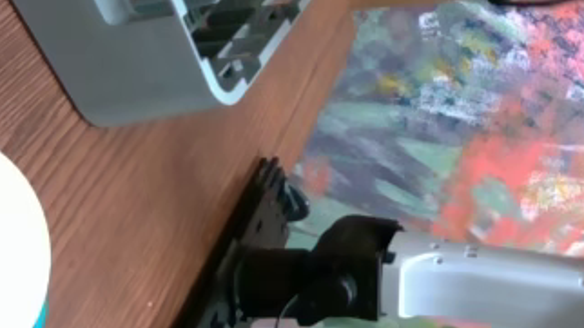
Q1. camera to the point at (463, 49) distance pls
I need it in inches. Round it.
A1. 38 inches

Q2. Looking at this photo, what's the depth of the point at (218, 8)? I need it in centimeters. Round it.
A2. 54 centimeters

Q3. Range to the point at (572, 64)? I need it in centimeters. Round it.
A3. 92 centimeters

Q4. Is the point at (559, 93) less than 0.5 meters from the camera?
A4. no

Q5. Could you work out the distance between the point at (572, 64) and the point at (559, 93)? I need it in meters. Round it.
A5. 0.06 meters

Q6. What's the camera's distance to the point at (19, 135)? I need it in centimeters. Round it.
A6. 38 centimeters

